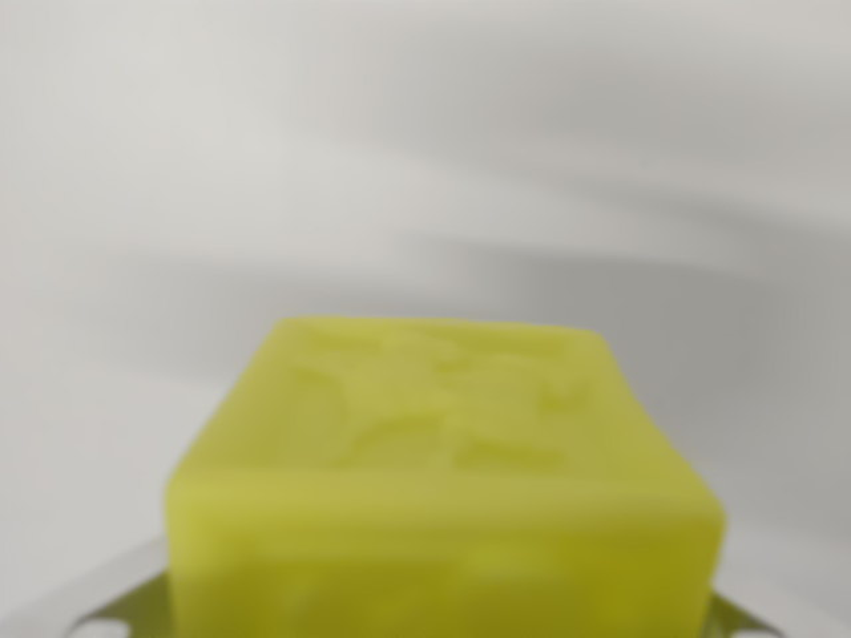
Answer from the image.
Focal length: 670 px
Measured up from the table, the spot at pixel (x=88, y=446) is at 0 centimetres.
